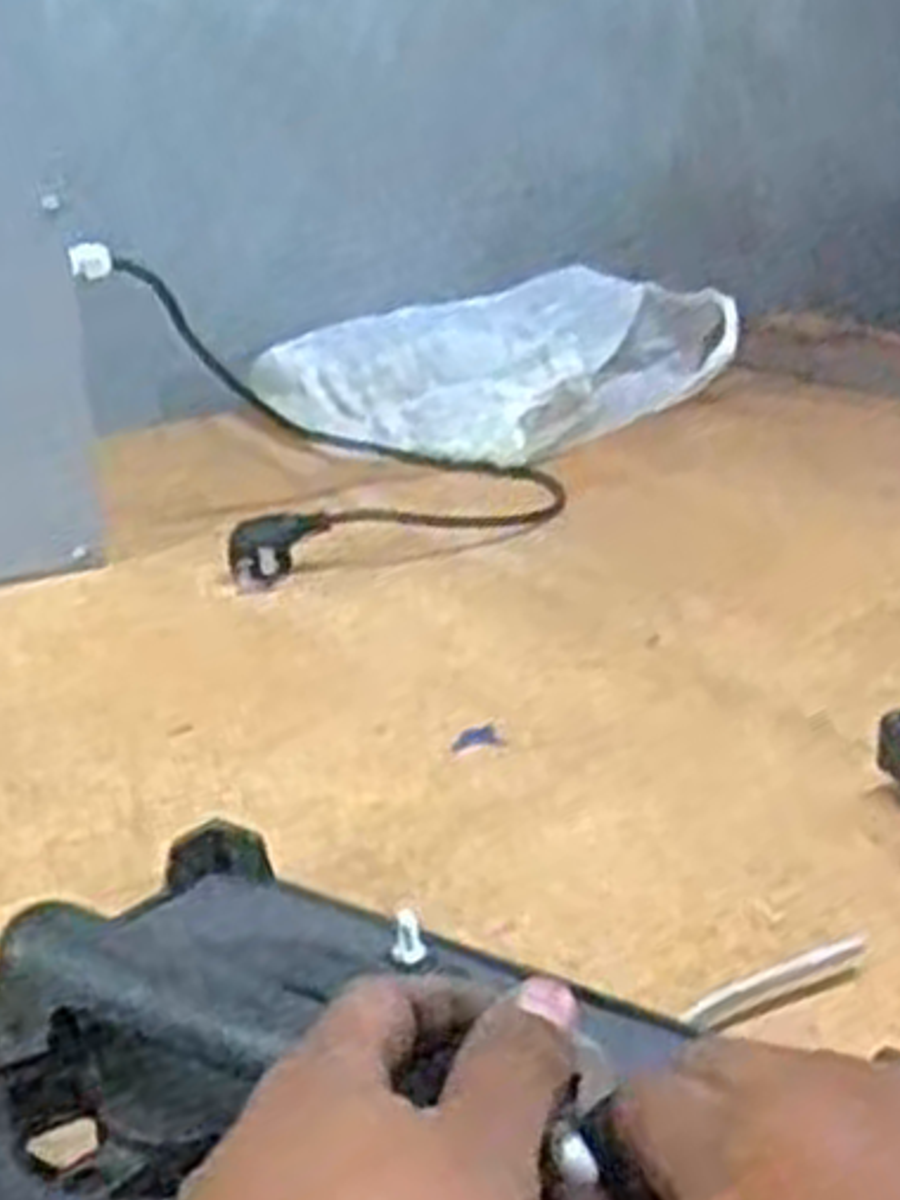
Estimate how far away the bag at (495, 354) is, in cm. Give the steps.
Edge pixels: (278, 411), (734, 302)
True size ≈ 34.7 cm
Apparent size = √((734 - 278)² + (411 - 302)²) = 469 px
Focal length ≈ 1800 px
Distance from the camera = focal length · true size / apparent size = 1800 · 34.7 / 469 = 133.2 cm
